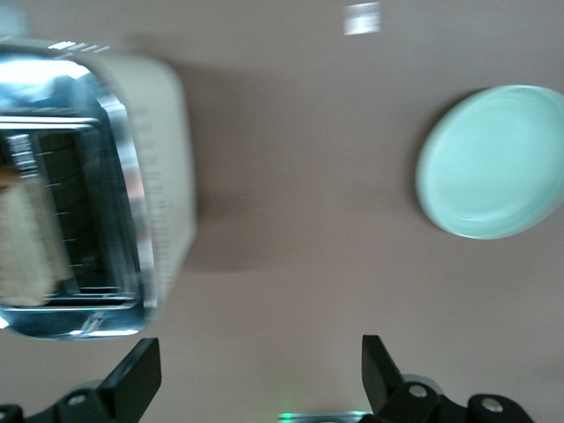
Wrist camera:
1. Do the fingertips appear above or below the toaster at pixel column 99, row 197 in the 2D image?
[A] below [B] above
[A]
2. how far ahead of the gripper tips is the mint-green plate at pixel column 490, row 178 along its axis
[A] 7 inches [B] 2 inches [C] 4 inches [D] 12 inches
[D]
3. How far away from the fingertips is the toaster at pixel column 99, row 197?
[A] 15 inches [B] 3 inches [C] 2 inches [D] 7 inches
[D]
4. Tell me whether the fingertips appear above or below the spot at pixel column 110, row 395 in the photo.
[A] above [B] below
[A]
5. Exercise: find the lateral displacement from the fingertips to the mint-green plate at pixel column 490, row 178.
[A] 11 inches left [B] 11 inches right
[B]
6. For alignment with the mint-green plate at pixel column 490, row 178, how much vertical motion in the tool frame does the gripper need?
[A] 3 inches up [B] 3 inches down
[A]
